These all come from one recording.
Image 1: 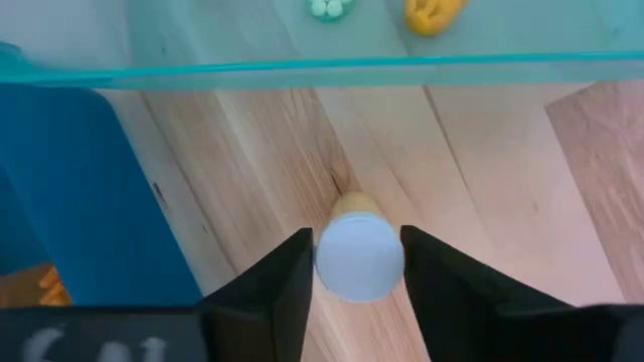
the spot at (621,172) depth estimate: 143 mm
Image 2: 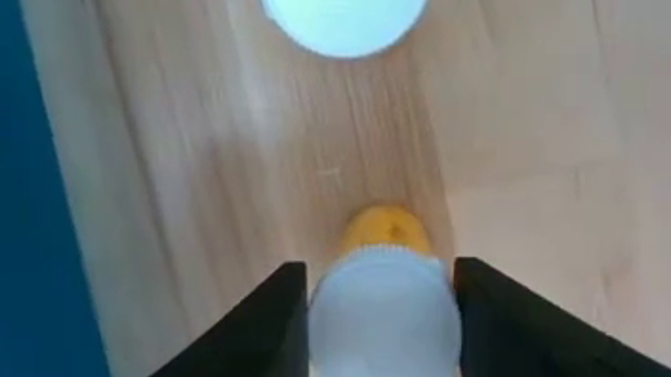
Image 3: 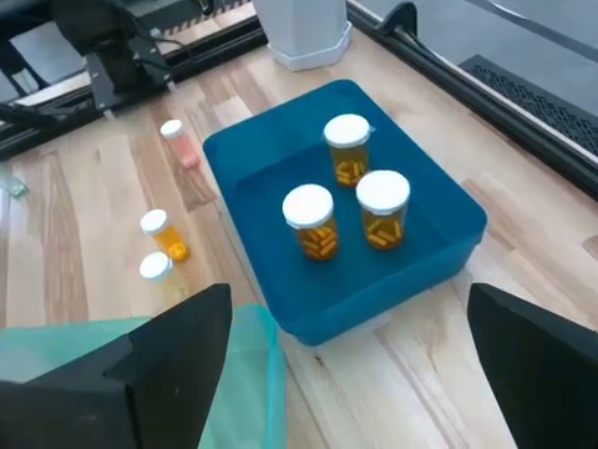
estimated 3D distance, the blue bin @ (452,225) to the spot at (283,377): 199 mm
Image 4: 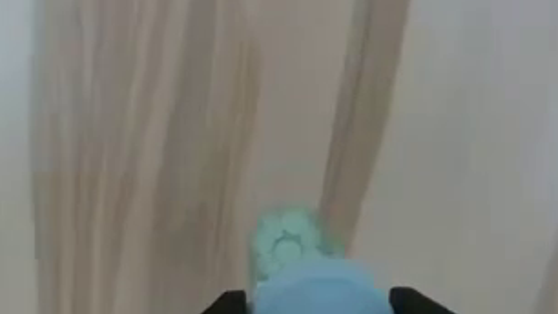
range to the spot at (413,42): 178 mm
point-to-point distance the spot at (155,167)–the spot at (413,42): 83 mm
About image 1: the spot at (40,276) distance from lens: 160 mm
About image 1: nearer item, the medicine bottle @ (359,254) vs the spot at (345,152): the medicine bottle @ (359,254)
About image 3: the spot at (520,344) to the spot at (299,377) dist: 279 mm
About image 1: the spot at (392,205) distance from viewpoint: 156 mm
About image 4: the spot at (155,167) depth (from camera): 170 mm
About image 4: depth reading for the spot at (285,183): 176 mm
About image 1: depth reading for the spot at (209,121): 161 mm
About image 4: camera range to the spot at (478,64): 183 mm
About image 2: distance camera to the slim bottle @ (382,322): 100 mm
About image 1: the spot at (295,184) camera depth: 161 mm
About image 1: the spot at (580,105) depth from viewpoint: 142 mm
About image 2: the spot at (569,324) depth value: 78 mm
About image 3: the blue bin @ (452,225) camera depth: 365 mm
